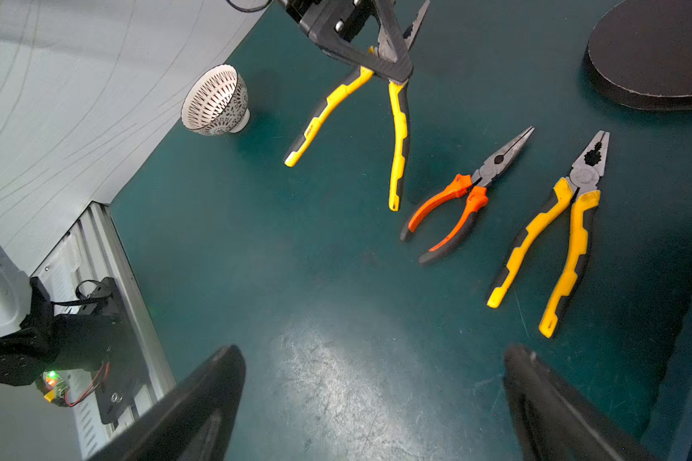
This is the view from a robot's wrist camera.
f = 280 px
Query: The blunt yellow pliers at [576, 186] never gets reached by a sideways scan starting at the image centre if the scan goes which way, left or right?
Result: left
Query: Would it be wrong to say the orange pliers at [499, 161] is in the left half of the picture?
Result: yes
